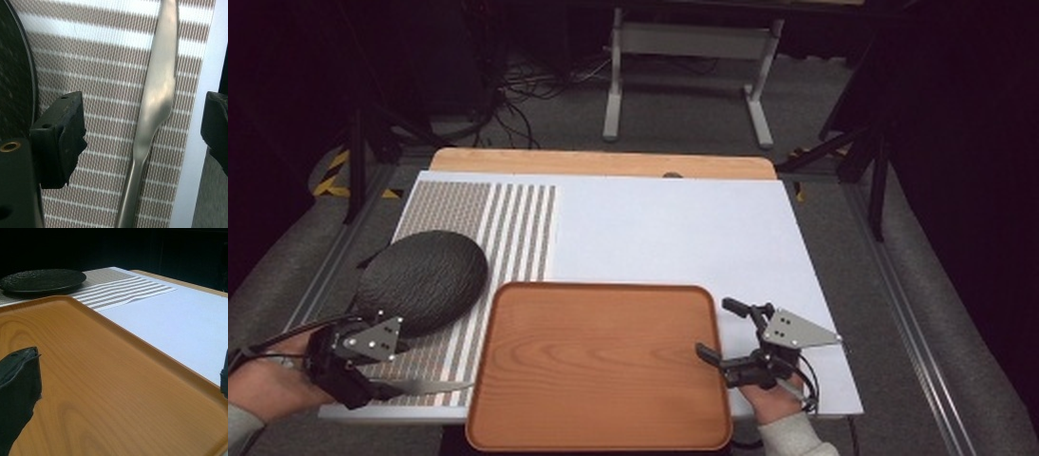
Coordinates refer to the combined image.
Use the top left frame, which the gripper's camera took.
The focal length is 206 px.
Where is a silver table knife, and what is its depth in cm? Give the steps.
Location: (156, 95)
Endpoints: (140, 112), (168, 118)
Size in the image = √((168 − 140)² + (118 − 112)²) = 29 px
Real size ≈ 1.9 cm
Depth = focal length × real size / size in the image = 206 × 1.9 / 29 = 13.5 cm
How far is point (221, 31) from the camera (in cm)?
13.4
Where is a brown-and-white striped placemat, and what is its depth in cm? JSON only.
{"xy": [108, 57], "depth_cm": 13.8}
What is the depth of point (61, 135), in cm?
7.4
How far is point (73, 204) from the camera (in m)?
0.14
